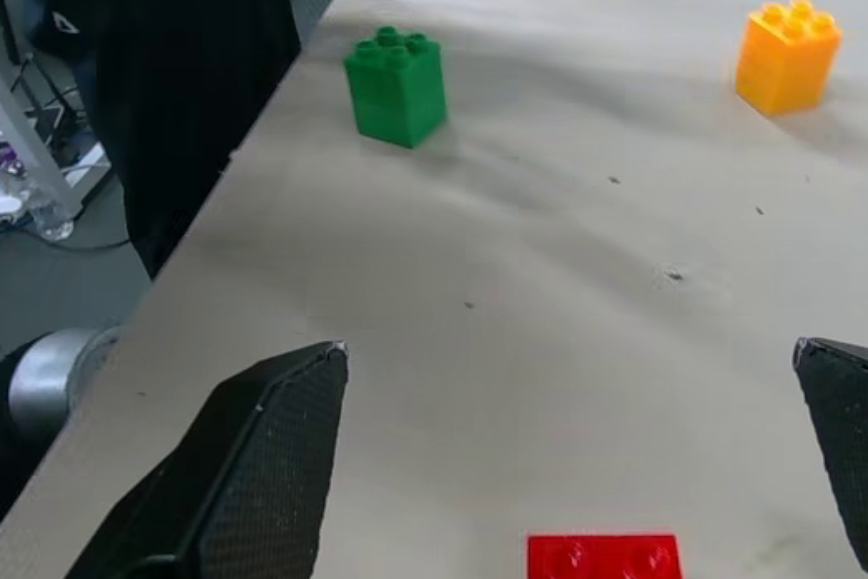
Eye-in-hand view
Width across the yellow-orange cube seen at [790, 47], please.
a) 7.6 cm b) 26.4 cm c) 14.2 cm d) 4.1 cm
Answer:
d)
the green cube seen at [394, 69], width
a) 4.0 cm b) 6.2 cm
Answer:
a)
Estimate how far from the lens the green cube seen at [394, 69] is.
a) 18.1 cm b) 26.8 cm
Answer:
b)
